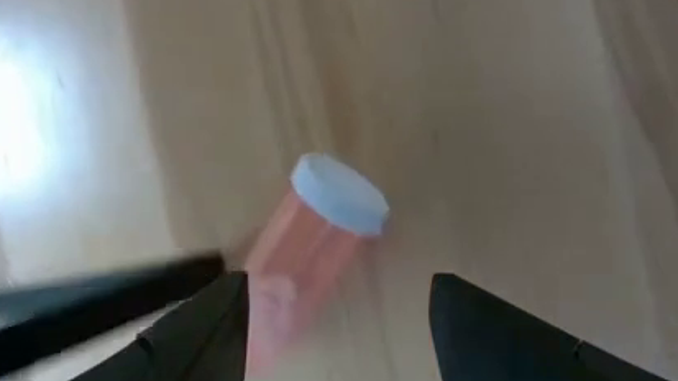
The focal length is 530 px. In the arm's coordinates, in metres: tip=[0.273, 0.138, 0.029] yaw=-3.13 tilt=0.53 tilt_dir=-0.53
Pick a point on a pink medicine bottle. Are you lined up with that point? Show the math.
Pink medicine bottle: pixel (306, 250)
Where the gripper would land: (403, 265)
Error right in the picture: about -0.027 m
Error up in the picture: about 0.002 m
Picture right, in the arm's axes = (cos(yaw), sin(yaw)) = (cos(-3.13), sin(-3.13)) = (-1.000, -0.012)
Picture up, in the arm's axes = (-sin(yaw), cos(yaw)) = (0.012, -1.000)
Move = error right * picture right + error up * picture up = -0.027 * (-1.000, -0.012) + 0.002 * (0.012, -1.000) = (0.027, -0.002) m
Target = tip + move = (0.273, 0.138) + (0.027, -0.002) = (0.300, 0.136) m
Length of the move = sqrt(0.027^2 + (-0.002)^2) = 0.027 m
Lined up (within 0.02 m)? 0.027 >= 0.02, so no
